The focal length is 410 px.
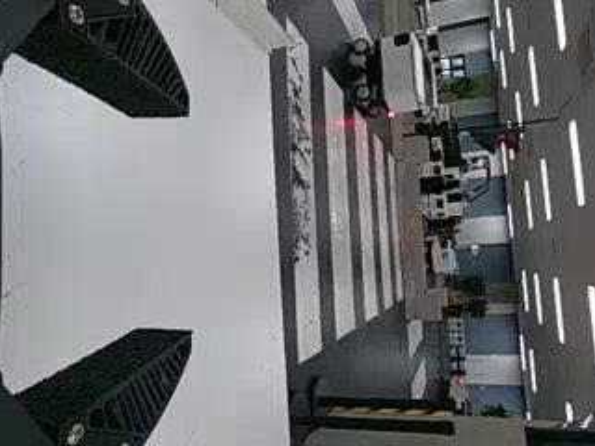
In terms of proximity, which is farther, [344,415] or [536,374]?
[536,374]

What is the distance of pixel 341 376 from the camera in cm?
316.0

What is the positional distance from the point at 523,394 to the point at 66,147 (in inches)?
572.82

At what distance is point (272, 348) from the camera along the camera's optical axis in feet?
1.90

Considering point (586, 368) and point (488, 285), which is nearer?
point (586, 368)

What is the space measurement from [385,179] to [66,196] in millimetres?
5513

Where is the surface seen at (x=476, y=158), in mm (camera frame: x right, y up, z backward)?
(5098, 1827, -10973)

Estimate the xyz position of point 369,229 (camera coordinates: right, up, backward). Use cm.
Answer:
(79.7, -7.0, -439.5)

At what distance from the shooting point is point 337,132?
11.729 feet

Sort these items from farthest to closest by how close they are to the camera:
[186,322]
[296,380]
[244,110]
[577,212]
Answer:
[577,212]
[296,380]
[244,110]
[186,322]

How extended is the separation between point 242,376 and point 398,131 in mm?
6537

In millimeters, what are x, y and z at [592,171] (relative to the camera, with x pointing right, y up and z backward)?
(3845, 671, -4867)

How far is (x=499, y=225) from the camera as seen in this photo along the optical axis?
12477 mm

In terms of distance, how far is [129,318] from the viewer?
1.170 ft

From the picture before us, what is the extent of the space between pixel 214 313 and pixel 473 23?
14770 mm

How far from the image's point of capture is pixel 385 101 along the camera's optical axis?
14.024 feet

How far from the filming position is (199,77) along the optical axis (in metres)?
0.48

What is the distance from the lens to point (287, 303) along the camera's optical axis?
2.37m

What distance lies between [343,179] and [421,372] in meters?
5.39

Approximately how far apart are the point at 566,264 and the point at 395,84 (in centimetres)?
487.3

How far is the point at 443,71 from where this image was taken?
13.24m

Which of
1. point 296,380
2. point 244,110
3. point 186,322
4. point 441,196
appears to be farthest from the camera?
point 441,196

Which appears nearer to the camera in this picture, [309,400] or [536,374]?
[309,400]
